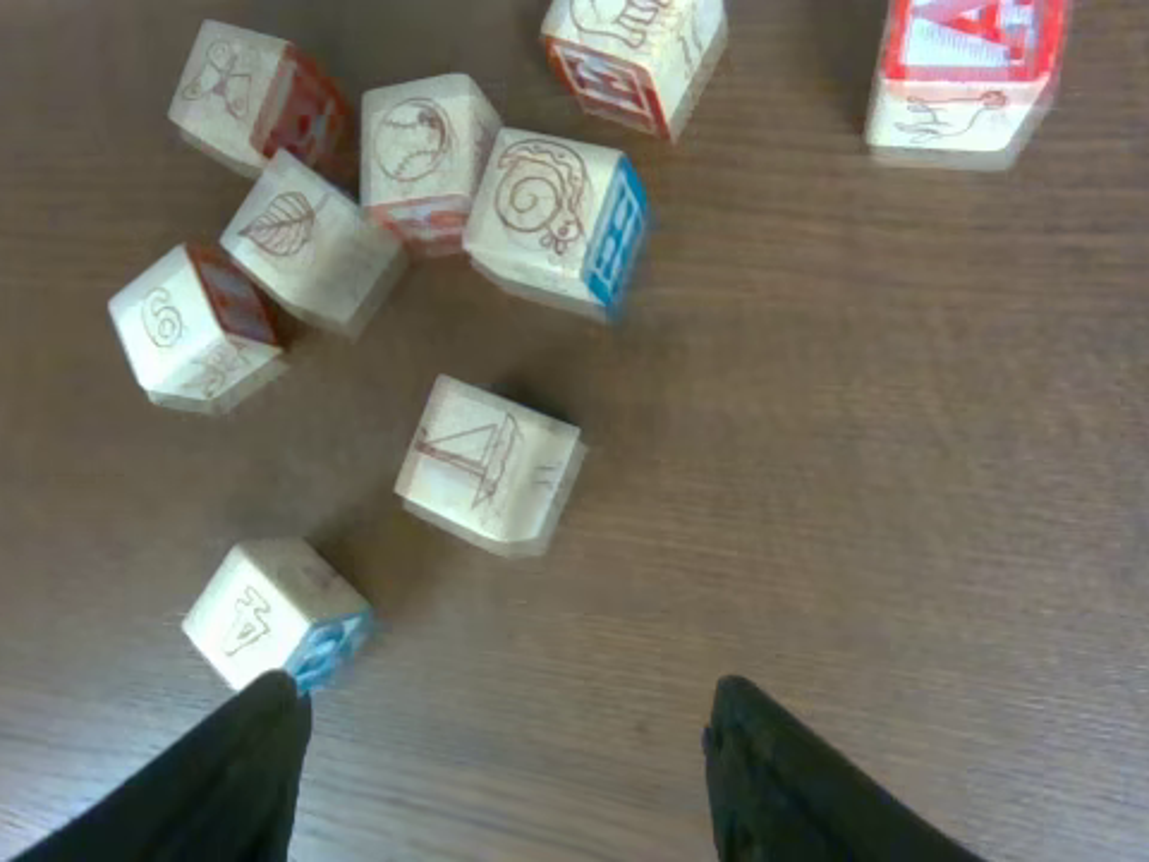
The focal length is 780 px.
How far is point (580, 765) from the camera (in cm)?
19.4
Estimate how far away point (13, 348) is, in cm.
27.5
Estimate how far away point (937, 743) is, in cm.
16.8
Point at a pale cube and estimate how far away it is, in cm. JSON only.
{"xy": [281, 618], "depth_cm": 19.2}
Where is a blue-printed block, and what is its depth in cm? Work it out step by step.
Position in the image: (621, 226)
Edge pixels: (599, 300), (638, 177)
Span in the image = √((638 − 599)² + (300 − 177)²) = 129 px
Physical span ≈ 3.1 cm
Depth = focal length × physical span / span in the image = 780 × 3.1 / 129 = 18.7 cm
